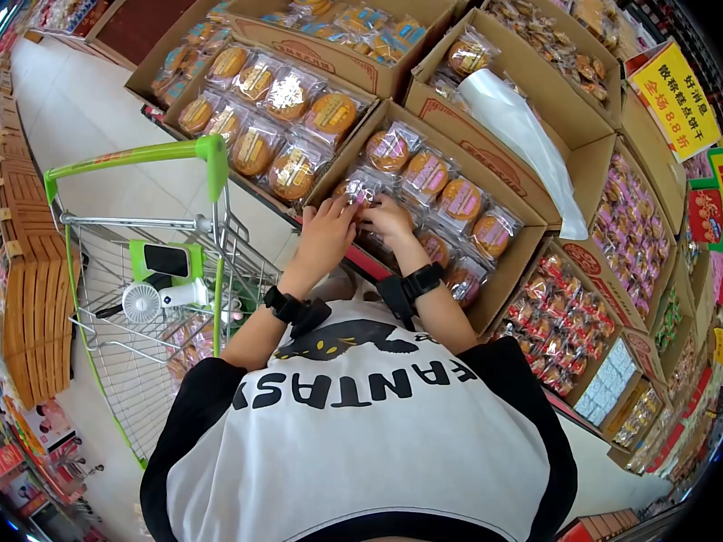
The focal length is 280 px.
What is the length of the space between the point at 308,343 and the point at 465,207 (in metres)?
0.38

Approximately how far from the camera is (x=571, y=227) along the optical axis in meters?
0.28

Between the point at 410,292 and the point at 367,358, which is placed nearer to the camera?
the point at 367,358

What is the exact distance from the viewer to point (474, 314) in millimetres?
520

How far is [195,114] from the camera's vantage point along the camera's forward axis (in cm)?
42.7

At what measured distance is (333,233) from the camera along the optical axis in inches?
15.22

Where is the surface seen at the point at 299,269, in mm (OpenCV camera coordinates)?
(-84, -1, 374)

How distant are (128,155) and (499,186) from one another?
2.183ft

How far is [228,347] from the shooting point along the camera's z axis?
1.116 feet

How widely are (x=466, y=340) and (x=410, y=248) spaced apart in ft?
0.53

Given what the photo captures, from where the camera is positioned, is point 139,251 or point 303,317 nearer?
point 303,317

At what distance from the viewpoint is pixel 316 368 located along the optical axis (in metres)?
0.24

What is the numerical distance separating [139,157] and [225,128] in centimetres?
18.7

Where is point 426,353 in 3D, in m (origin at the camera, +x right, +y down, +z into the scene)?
(0.067, 0.084, 0.270)

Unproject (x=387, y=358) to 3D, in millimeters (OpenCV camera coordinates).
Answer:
(26, 86, 264)

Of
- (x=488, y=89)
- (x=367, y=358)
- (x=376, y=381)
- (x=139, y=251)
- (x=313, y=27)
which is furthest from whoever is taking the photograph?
(x=139, y=251)

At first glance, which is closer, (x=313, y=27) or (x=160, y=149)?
(x=160, y=149)

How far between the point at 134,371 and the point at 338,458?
0.89 meters

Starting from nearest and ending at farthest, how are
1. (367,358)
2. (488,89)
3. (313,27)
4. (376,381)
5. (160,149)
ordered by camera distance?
(376,381) < (367,358) < (160,149) < (488,89) < (313,27)

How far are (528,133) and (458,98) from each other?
172 mm

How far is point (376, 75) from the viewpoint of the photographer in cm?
36.5

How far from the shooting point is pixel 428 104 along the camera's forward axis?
0.38 meters

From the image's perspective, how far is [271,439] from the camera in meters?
0.17
